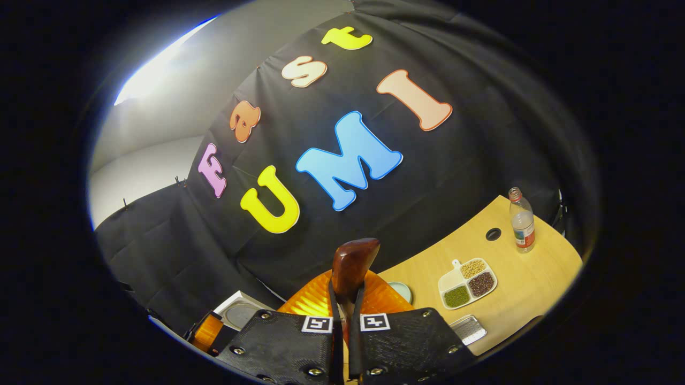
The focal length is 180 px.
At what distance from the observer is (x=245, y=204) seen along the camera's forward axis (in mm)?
806

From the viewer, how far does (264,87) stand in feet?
2.09

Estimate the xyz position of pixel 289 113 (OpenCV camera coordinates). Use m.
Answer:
(-0.235, -0.414, 0.646)

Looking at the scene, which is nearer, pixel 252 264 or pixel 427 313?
pixel 427 313

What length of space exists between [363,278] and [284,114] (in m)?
0.78

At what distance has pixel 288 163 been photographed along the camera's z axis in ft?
2.31

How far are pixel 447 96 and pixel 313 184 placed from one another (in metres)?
0.69

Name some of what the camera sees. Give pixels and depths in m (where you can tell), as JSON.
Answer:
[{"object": "small metal tray", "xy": [468, 329]}, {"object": "spoon", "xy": [353, 262], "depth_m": 0.093}, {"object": "wooden table", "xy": [535, 278]}, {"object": "bottle", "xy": [521, 220]}]

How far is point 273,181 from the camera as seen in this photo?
29.17 inches

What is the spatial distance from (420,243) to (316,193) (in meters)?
0.51

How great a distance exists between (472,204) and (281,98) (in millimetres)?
992

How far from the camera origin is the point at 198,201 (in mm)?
791

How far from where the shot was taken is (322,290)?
9.9cm

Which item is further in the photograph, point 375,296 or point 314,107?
point 314,107

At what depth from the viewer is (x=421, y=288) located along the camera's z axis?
0.45 meters

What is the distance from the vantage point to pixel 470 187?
54.9cm

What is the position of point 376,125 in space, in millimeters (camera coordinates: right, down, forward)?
(123, -298, 585)
